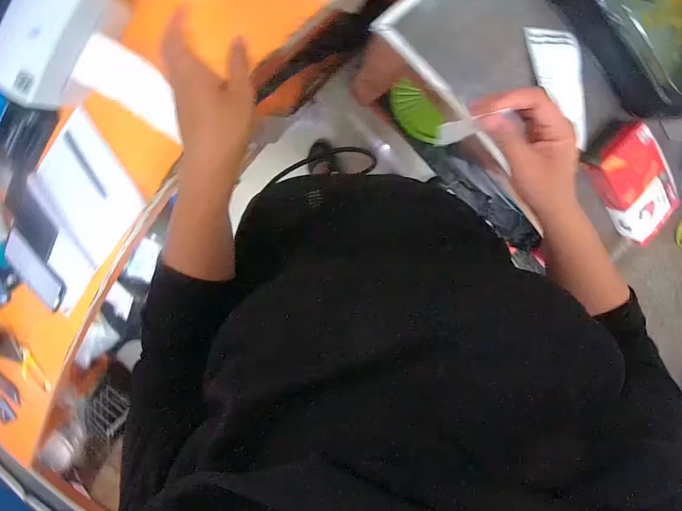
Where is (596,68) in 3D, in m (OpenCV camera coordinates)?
(0.369, -0.271, 0.394)

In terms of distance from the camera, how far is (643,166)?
0.392 metres

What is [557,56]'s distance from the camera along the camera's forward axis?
0.534 metres

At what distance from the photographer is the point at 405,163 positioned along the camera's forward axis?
1210mm

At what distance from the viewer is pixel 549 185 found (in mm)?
255

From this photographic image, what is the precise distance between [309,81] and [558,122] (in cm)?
92.9

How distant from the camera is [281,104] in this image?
0.997 meters

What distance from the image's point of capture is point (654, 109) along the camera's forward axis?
16.16 inches

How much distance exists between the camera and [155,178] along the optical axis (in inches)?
17.54

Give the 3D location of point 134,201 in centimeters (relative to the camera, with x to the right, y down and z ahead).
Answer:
(-29.8, -6.9, 46.7)

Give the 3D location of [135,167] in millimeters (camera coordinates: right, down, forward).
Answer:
(-283, -110, 437)

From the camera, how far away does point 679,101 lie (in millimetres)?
389

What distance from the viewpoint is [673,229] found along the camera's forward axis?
1.598 ft
